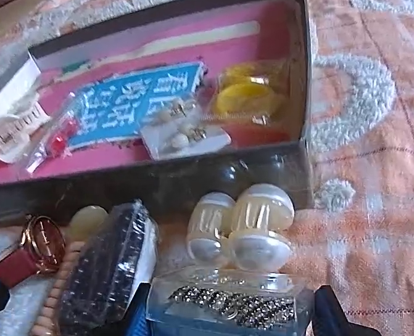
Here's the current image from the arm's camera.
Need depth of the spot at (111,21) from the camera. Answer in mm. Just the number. 361
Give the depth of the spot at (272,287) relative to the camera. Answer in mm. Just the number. 102
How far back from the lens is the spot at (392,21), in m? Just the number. 0.267
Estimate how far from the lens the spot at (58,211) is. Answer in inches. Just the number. 8.0
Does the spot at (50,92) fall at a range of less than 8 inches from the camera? No
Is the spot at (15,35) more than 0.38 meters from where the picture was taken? Yes
